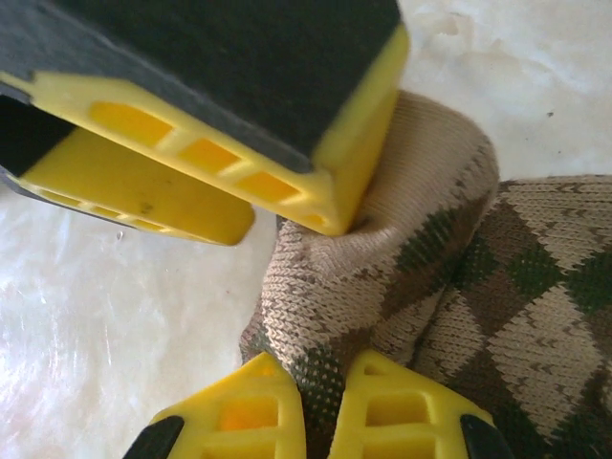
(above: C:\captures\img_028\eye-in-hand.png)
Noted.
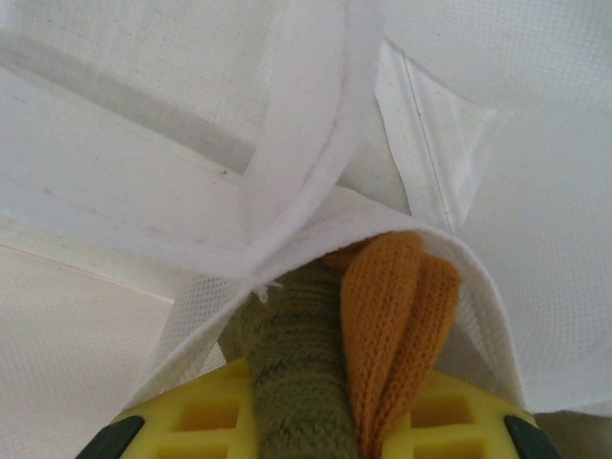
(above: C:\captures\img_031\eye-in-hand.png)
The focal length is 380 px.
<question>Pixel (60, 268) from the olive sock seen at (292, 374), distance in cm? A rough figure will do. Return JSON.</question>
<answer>{"value_cm": 11}</answer>
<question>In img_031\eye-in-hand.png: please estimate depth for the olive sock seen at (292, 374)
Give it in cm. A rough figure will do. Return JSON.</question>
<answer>{"value_cm": 6}</answer>
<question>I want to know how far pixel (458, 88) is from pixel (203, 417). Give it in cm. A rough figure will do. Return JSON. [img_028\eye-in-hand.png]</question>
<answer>{"value_cm": 14}</answer>
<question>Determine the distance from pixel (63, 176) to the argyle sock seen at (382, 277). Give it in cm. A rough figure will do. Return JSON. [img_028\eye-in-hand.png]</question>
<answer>{"value_cm": 8}</answer>
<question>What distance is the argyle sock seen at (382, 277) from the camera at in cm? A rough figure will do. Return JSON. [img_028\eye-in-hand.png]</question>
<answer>{"value_cm": 8}</answer>
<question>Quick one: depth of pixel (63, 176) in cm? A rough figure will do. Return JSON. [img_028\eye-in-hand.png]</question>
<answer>{"value_cm": 10}</answer>
